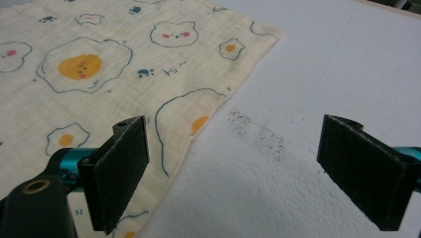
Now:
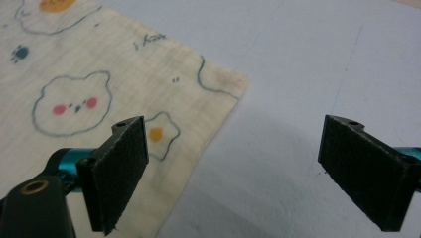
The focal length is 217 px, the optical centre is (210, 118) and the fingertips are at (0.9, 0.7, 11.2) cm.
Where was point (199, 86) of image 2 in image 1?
[251, 32]
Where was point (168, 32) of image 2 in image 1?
[230, 6]
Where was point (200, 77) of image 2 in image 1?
[252, 28]
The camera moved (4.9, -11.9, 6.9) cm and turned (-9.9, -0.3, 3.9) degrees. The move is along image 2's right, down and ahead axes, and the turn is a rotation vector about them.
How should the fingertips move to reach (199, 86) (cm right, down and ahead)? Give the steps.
Match in image 1: (251, 32)
Lens distortion: small
With the camera's turn undone = (251, 32) rotated by (9.9, 0.3, -3.9) degrees = (248, -18)
Disparity in y = -18 - 86 = -104 px
Pixels from centre = -18 - 118 = -136 px
Depth = (focal length · move down - pixels from centre · move ahead) / disparity = (217 · (-11.9) - (-136) · 6.9) / (-104) = (-2582.3 - (-938.4)) / (-104) = -1643.9 / (-104) = 15.8 cm
Right of the camera = (x - centre x) · depth / focal length = (199 - 210) · 15.8 / 217 = -0.8 cm
Down from the camera = (y - centre y) · depth / focal length = (86 - 118) · 15.8 / 217 = -2.3 cm
From the fingertips = (right, down, depth) - fingertips = (-0.8, -2.3, 15.8) - (0.9, 0.7, 11.2) = (-1.7, -3.0, 4.6) cm
Between the fingers? no
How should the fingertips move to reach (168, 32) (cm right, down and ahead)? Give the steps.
Match in image 1: (230, 6)
Lens distortion: small
With the camera's turn undone = (230, 6) rotated by (9.9, 0.3, -3.9) degrees = (224, -48)
Disparity in y = -48 - 32 = -80 px
Pixels from centre = -48 - 118 = -166 px
Depth = (focal length · move down - pixels from centre · move ahead) / disparity = (217 · (-11.9) - (-166) · 6.9) / (-80) = (-2582.3 - (-1145.4)) / (-80) = -1436.9 / (-80) = 18.0 cm
Right of the camera = (x - centre x) · depth / focal length = (168 - 210) · 18.0 / 217 = -3.5 cm
Down from the camera = (y - centre y) · depth / focal length = (32 - 118) · 18.0 / 217 = -7.1 cm
From the fingertips = (right, down, depth) - fingertips = (-3.5, -7.1, 18.0) - (0.9, 0.7, 11.2) = (-4.4, -7.8, 6.8) cm
Between the fingers? no
